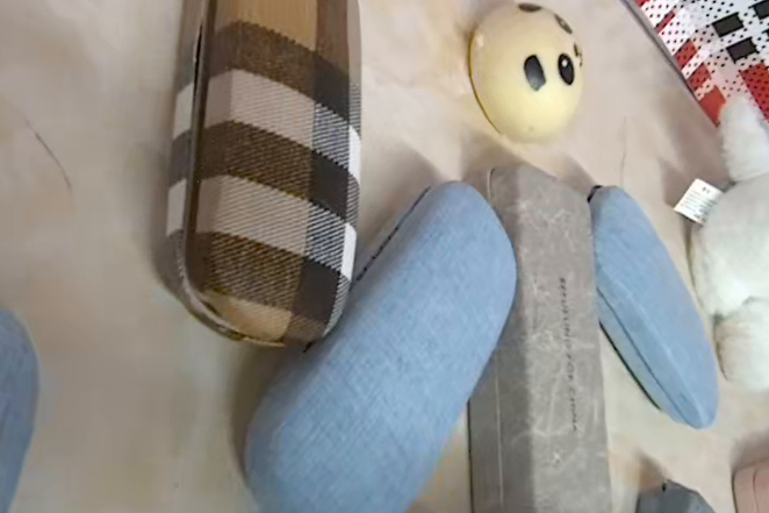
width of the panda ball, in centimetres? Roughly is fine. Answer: 6
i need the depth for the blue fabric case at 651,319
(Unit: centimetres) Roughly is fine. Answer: 43
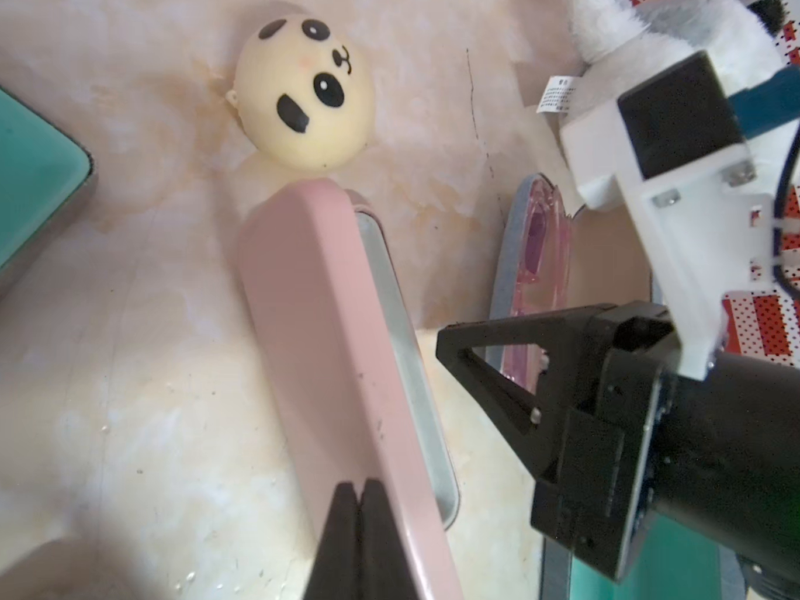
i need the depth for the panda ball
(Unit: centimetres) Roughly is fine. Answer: 17
